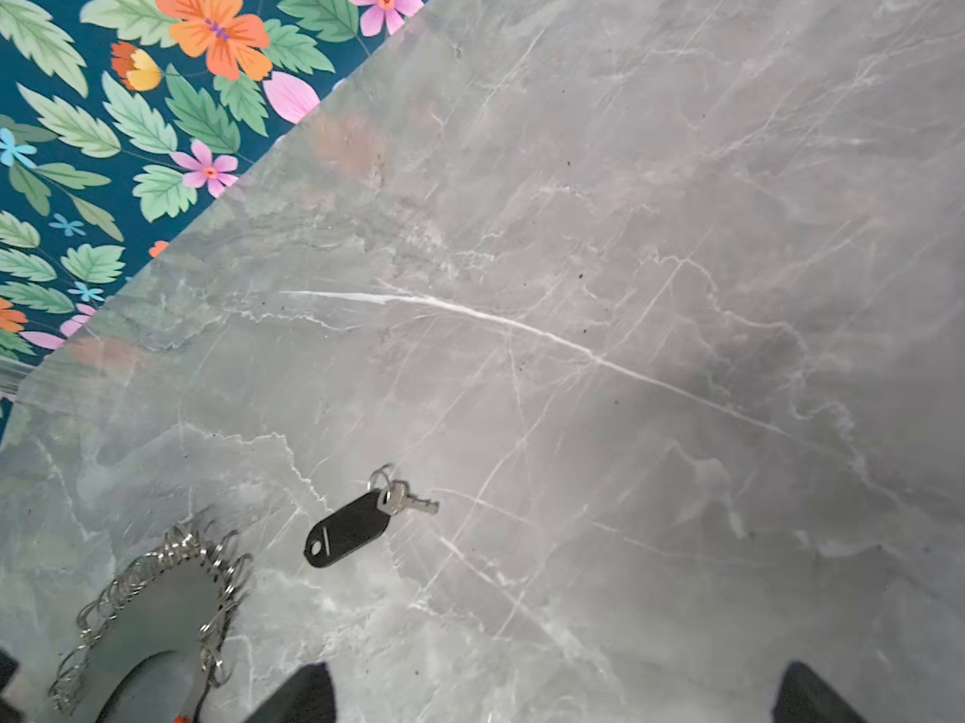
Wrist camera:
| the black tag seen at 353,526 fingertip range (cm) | 18 |
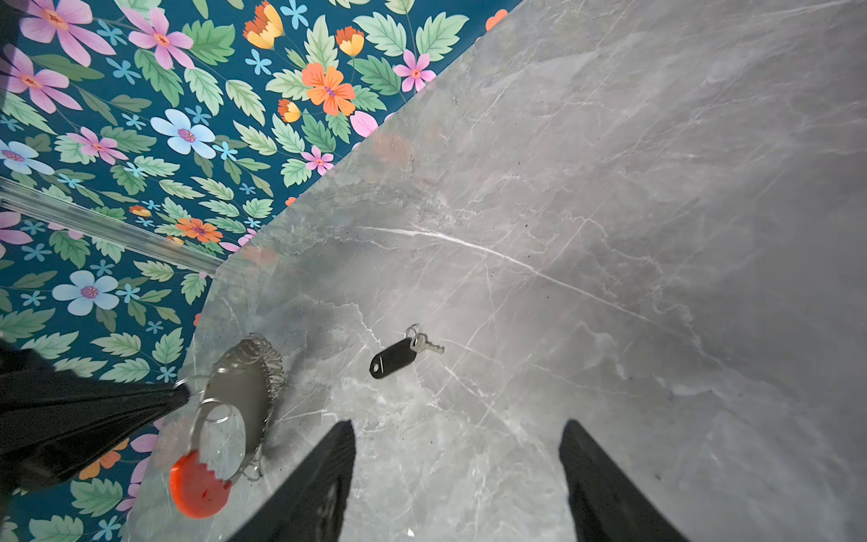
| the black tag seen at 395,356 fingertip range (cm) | 18 |
